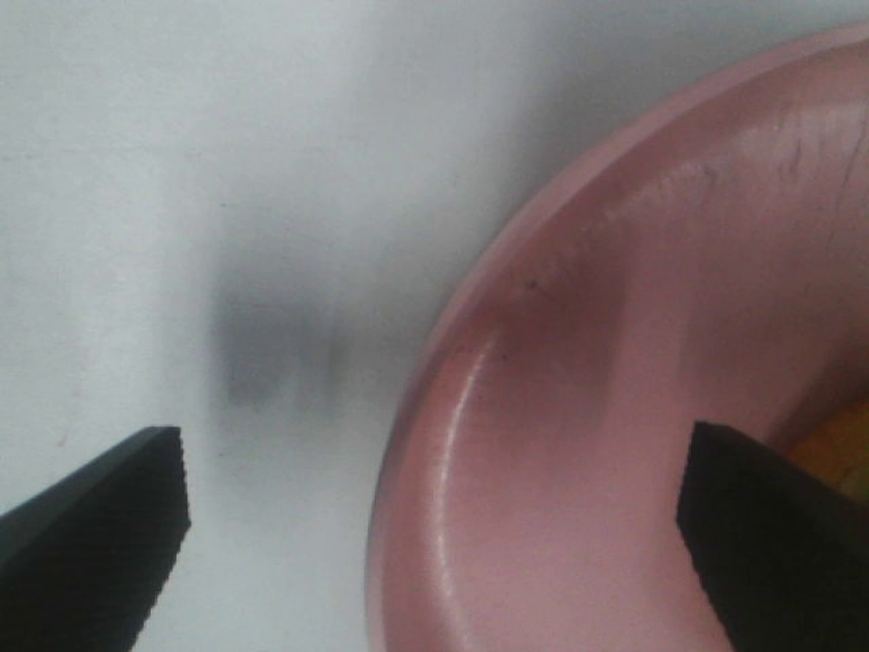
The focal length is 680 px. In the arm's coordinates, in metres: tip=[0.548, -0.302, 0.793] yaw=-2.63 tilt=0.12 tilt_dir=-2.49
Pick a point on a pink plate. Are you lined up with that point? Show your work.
Pink plate: pixel (680, 281)
Where the gripper would land: (416, 397)
Error right in the picture: about 0.057 m
Error up in the picture: about 0.025 m
Picture right, in the arm's axes = (cos(yaw), sin(yaw)) = (cos(-2.63), sin(-2.63)) = (-0.872, -0.490)
Picture up, in the arm's axes = (-sin(yaw), cos(yaw)) = (0.490, -0.872)
Move = error right * picture right + error up * picture up = 0.057 * (-0.872, -0.490) + 0.025 * (0.490, -0.872) = (-0.037, -0.050) m
Target = tip + move = (0.548, -0.302) + (-0.037, -0.050) = (0.511, -0.352) m
Distance to move = sqrt((-0.037)^2 + (-0.050)^2) = 0.062 m
Lined up (within 0.02 m)? 0.062 >= 0.02, so no
